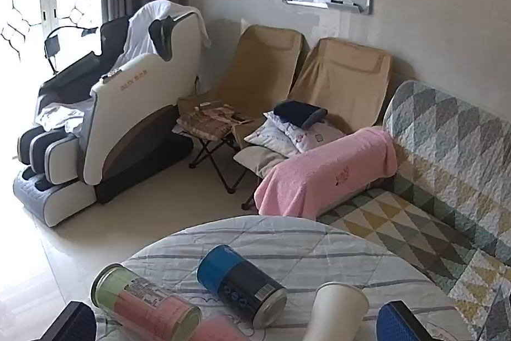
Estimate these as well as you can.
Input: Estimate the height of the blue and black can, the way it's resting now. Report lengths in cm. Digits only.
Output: 5.8
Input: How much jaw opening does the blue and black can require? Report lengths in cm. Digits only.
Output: 6.2
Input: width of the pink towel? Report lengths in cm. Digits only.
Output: 20.3
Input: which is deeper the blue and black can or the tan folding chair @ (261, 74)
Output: tan folding chair
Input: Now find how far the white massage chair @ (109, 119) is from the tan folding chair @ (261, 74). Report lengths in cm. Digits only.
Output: 94.3
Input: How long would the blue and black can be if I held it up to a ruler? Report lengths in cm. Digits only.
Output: 12.2
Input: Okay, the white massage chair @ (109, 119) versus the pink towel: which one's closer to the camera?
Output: pink towel
